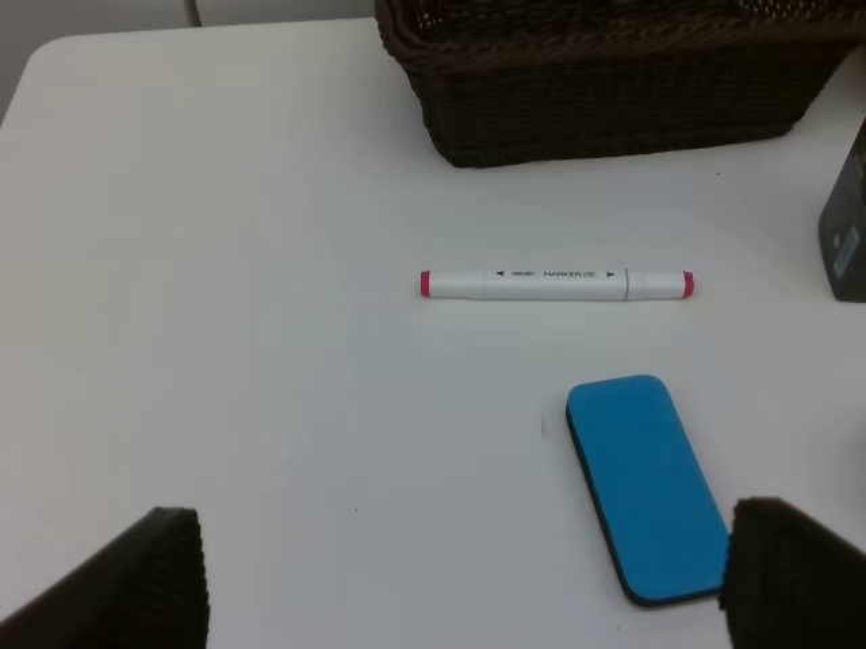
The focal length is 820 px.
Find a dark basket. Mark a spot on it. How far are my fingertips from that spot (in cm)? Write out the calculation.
Where the fingertips would meet: at (462, 529), depth ~ 12.4 cm
Dark basket: at (609, 81), depth ~ 46.1 cm
Forward = object depth - fingertip depth = 46.1 - 12.4 = 33.7 cm
Right of the fingertips ~ 9.1 cm
Down from the fingertips ~ -16.9 cm
Total distance = sqrt(forward**2 + right**2 + down**2) = sqrt(33.7**2 + 9.1**2 + (-16.9)**2) = 38.8 cm
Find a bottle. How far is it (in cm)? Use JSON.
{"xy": [846, 223], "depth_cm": 42.9}
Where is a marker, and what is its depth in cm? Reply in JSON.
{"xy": [555, 283], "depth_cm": 44.9}
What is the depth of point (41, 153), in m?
0.547
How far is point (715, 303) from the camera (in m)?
0.453
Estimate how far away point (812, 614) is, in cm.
9.7
